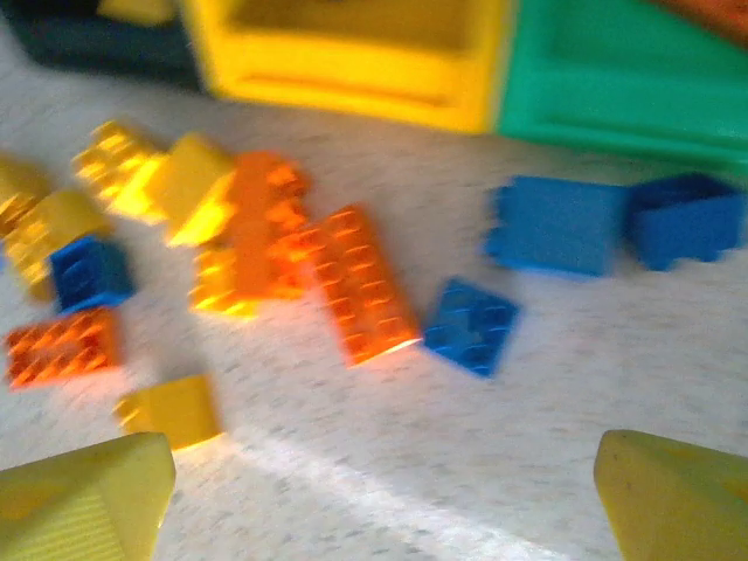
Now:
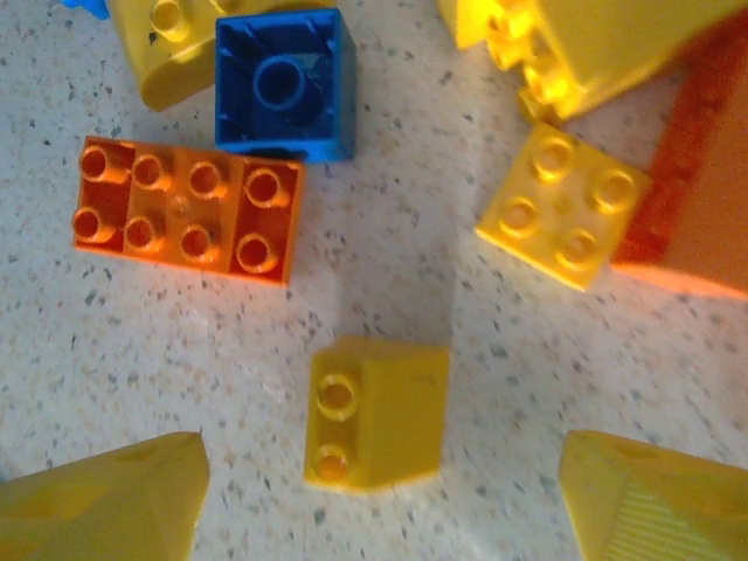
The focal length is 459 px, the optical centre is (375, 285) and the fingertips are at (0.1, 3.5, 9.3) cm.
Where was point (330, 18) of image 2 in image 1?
[88, 240]
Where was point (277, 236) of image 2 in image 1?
[102, 345]
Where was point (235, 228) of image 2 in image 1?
[77, 348]
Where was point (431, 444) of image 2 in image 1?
[201, 422]
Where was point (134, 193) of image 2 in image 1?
[32, 350]
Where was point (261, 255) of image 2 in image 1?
[93, 357]
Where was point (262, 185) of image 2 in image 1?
[85, 323]
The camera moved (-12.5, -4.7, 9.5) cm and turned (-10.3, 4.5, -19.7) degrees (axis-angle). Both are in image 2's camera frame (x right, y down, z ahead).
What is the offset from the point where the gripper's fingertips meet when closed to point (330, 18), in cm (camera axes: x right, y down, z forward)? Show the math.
In image 1: (88, 240)
Lens distortion: small
Without the rotation = (88, 240) rotated by (10.3, -4.5, 19.7) degrees = (69, 38)
Parallax in x = 69 − 330 = -261 px
Pixels from centre = 69 − 375 = -306 px
Depth = (focal length × move right − pixels from centre × move ahead) / parallax = (459 × (-12.5) − (-306) × 9.5) / (-261) = (-5737.5 − (-2907)) / (-261) = -2830.5 / (-261) = 10.8 cm
Right of the camera = (x − centre x) × depth / focal length = (330 − 375) × 10.8 / 459 = -1.1 cm
Down from the camera = (y − centre y) × depth / focal length = (18 − 285) × 10.8 / 459 = -6.3 cm
From the fingertips = (right, down, depth) − fingertips = (-1.1, -6.3, 10.8) − (0.1, 3.5, 9.3) = (-1.2, -9.8, 1.5) cm
Between the fingers? no
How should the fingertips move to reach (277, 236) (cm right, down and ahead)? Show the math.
In image 1: (102, 345)
Lens distortion: small
Without the rotation = (102, 345) rotated by (10.3, -4.5, 19.7) degrees = (58, 157)
Parallax in x = 58 − 277 = -219 px
Pixels from centre = 58 − 375 = -317 px
Depth = (focal length × move right − pixels from centre × move ahead) / parallax = (459 × (-12.5) − (-317) × 9.5) / (-219) = (-5737.5 − (-3011.5)) / (-219) = -2726 / (-219) = 12.4 cm
Right of the camera = (x − centre x) × depth / focal length = (277 − 375) × 12.4 / 459 = -2.6 cm
Down from the camera = (y − centre y) × depth / focal length = (236 − 285) × 12.4 / 459 = -1.3 cm
From the fingertips = (right, down, depth) − fingertips = (-2.6, -1.3, 12.4) − (0.1, 3.5, 9.3) = (-2.7, -4.8, 3.1) cm
Between the fingers? no
